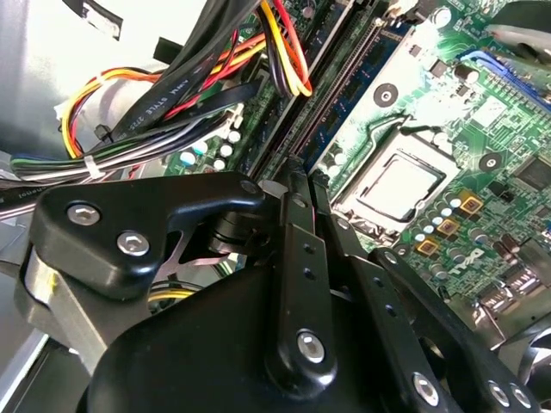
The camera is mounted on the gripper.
**Question:** How far is the point at [162, 292] from me, looking through this camera? Reply in plain English.
**Answer:** That's 8.1 in.

**Question:** How far is the point at [541, 194] from me, looking through this camera? Reply in plain English.
**Answer:** That's 7.8 in.

**Question:** How far is the point at [234, 299] from me, looking through this camera? Reply in plain English.
**Answer:** That's 2.9 in.

**Question:** How far is the point at [294, 132] from me, looking through this camera? Reply in plain English.
**Answer:** That's 6.8 in.

**Question:** How far is the point at [476, 189] from me, looking through this camera? Reply in plain English.
**Answer:** That's 7.8 in.

**Question:** How far is the point at [335, 194] from me, looking through this camera? Reply in plain English.
**Answer:** That's 7.7 in.

**Question:** what depth is the point at [504, 243] at
Reply in plain English.
**Answer:** Close to 8.5 in.

